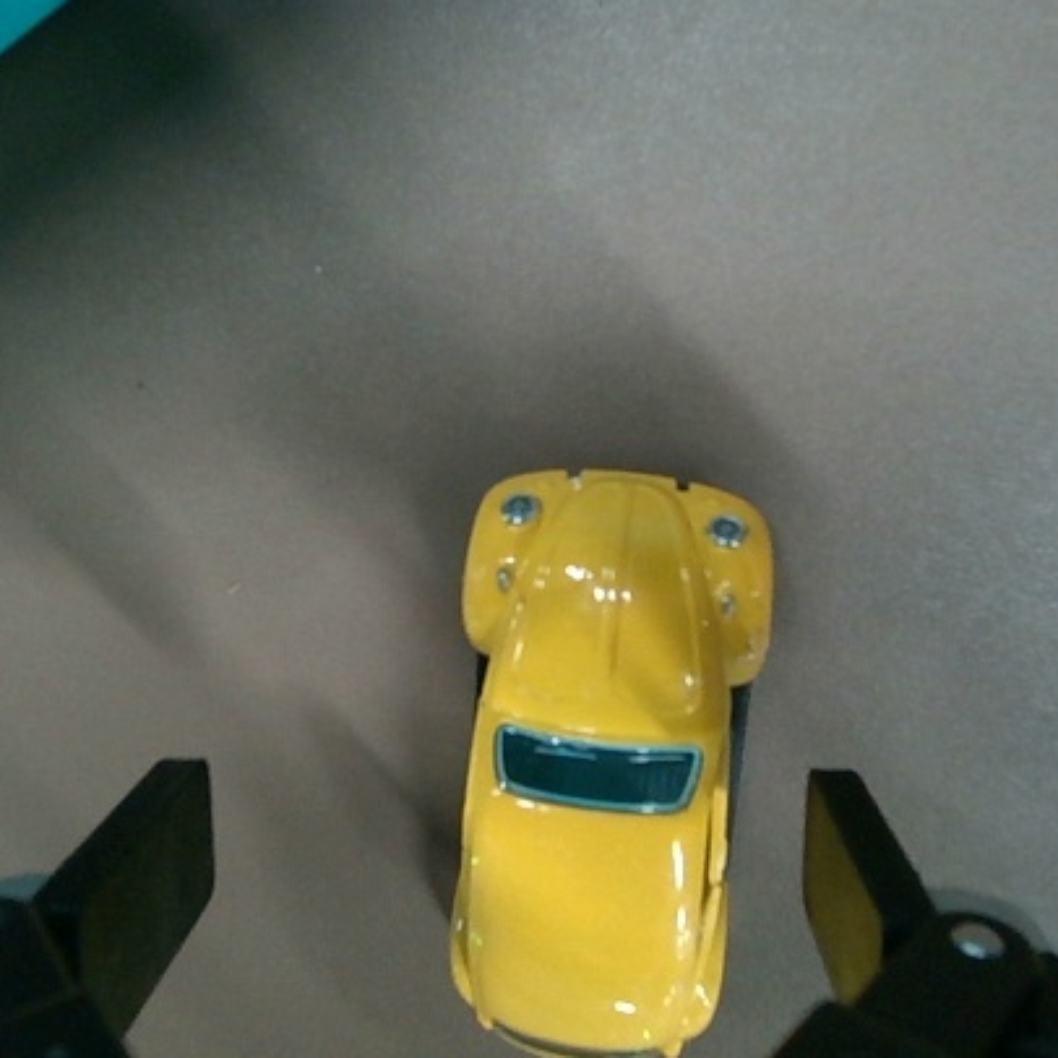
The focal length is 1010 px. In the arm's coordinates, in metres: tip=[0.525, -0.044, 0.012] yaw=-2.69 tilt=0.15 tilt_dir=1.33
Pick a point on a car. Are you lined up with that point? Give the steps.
Car: pixel (605, 785)
Going straight down, the gripper lands at: (510, 825)
Offset right in the image ≈ 0.016 m
Offset up in the image ≈ 0.015 m
Image right, in the arm's axes = (cos(yaw), sin(yaw)) = (cos(-2.69), sin(-2.69)) = (-0.900, -0.436)
Image up, in the arm's axes = (-sin(yaw), cos(yaw)) = (0.436, -0.900)
Move = offset right × image right + offset up × image up = 0.016 × (-0.900, -0.436) + 0.015 × (0.436, -0.900) = (-0.008, -0.020) m
Target = tip + move = (0.525, -0.044) + (-0.008, -0.020) = (0.517, -0.064) m
Length of the move = √((-0.008)² + (-0.020)²) = 0.022 m
Lined up (within 0.02 m)? 0.022 ≥ 0.02, so no
